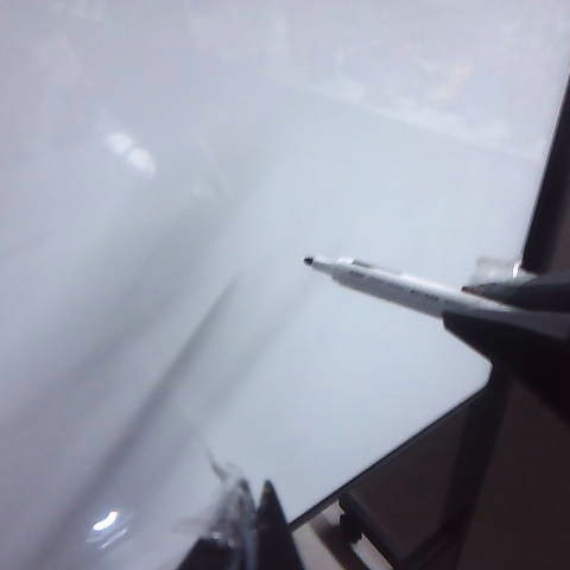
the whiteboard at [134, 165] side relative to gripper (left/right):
Left
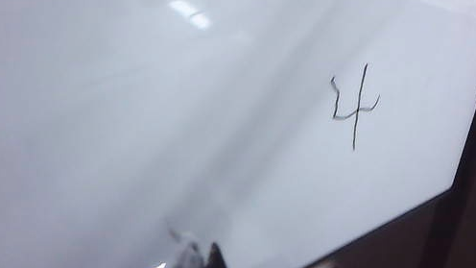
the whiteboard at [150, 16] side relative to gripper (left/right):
Left
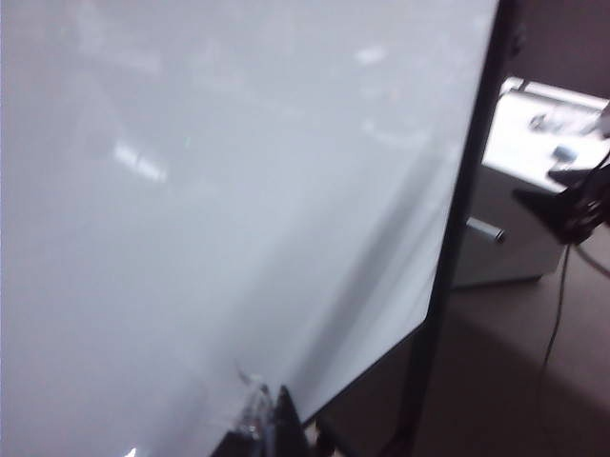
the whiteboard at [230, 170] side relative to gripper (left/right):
Left
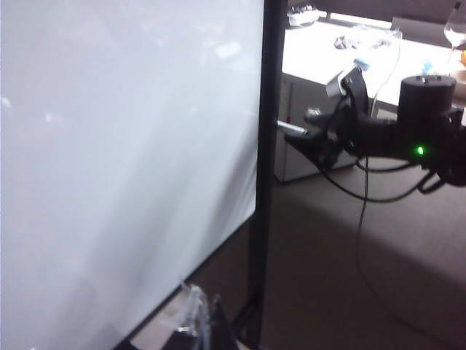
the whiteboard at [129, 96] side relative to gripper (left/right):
Left
